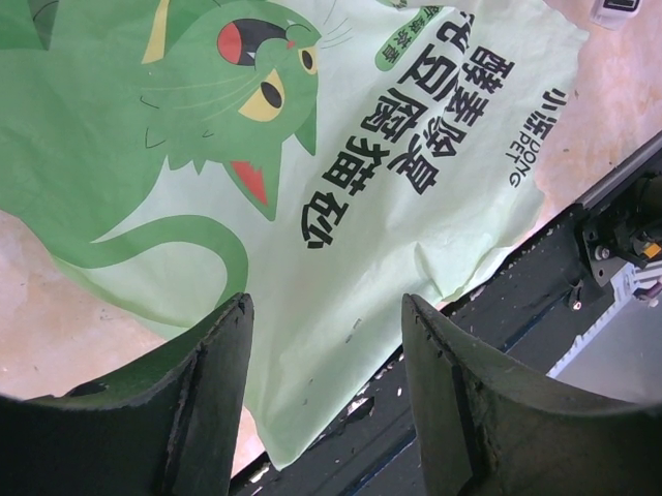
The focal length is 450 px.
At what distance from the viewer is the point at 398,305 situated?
0.191 meters

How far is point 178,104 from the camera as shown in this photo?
0.192 meters

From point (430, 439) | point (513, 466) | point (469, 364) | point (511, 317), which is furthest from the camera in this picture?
point (511, 317)

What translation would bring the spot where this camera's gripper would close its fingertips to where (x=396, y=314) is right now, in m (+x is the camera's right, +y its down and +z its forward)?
(0.029, 0.009, 0.041)

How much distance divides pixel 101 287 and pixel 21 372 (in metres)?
0.072

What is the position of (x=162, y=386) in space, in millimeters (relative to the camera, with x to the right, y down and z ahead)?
(-28, 23, 74)

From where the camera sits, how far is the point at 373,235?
192 millimetres

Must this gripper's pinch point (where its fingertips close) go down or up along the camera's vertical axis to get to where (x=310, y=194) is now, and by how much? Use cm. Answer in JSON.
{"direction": "up", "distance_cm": 4.6}

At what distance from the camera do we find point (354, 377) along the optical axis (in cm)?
18.7

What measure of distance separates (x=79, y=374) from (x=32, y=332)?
1.21 inches

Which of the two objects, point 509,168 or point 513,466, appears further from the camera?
point 509,168

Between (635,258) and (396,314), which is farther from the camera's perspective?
(635,258)

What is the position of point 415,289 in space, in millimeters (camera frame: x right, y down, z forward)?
(36, 18, 192)

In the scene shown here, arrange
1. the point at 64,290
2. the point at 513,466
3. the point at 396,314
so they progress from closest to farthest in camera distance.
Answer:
1. the point at 513,466
2. the point at 396,314
3. the point at 64,290

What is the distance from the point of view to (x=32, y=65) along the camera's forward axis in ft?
0.519

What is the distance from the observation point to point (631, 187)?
1.374ft

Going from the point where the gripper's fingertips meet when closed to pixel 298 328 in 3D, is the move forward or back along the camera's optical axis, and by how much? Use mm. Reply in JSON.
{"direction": "forward", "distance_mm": 43}

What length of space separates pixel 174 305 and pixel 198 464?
13.0 centimetres

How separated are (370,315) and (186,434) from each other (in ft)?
0.383

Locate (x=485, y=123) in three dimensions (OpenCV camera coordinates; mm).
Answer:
(77, -62, 222)

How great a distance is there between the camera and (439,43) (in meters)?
0.225

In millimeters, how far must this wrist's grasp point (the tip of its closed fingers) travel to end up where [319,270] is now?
53

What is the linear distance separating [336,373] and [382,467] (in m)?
0.176

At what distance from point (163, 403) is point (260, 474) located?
239 millimetres

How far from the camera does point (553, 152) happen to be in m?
0.377

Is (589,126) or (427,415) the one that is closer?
(427,415)

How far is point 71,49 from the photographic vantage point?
16.5cm
